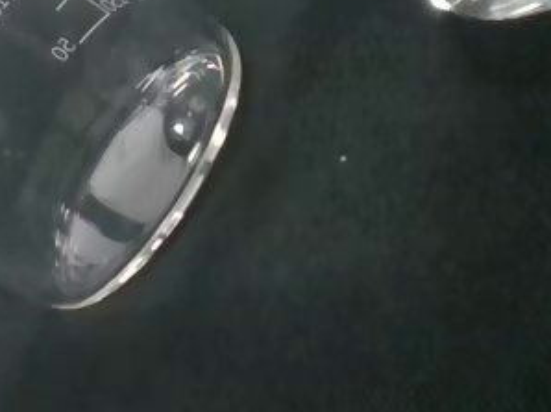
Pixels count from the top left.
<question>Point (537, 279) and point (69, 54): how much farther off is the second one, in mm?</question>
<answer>104 millimeters</answer>
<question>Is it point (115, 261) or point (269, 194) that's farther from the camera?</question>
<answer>point (115, 261)</answer>
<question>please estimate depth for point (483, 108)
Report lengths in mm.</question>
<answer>146 millimeters</answer>
